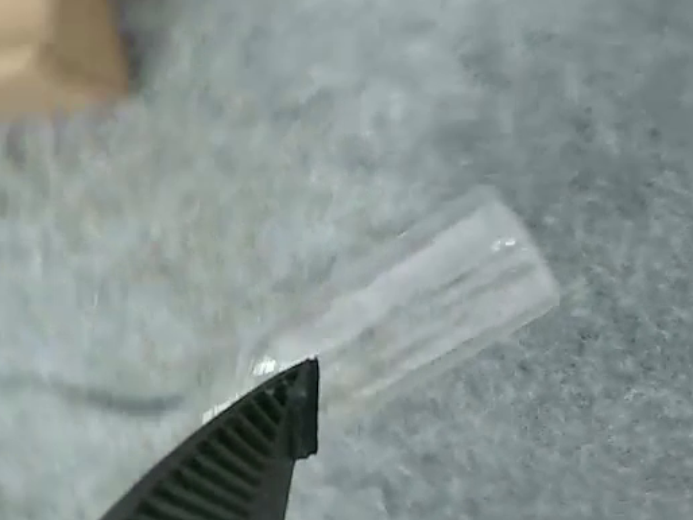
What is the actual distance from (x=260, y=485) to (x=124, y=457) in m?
0.147

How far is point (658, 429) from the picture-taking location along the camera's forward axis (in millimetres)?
220

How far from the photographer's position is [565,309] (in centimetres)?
21.8

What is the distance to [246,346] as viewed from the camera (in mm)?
220

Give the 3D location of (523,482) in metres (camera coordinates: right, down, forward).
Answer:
(0.067, 0.084, 0.223)

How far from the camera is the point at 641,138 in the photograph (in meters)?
0.217

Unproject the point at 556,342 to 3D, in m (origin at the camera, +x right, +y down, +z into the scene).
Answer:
(0.077, 0.030, 0.219)

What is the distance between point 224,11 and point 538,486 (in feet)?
0.693

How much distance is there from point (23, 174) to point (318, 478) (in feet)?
0.510

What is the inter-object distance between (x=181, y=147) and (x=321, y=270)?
66 millimetres

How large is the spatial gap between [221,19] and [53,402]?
0.500 ft

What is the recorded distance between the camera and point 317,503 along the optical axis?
0.738 ft

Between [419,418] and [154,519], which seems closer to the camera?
[154,519]

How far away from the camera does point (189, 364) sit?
22.1cm

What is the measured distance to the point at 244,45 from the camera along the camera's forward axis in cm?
22.8

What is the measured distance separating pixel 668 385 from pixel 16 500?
0.245 metres

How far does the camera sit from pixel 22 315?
228 millimetres

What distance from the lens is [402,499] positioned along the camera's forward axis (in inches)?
8.89

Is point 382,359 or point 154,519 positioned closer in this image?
point 154,519

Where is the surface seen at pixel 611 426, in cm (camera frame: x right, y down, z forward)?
(9.9, 6.2, 22.0)
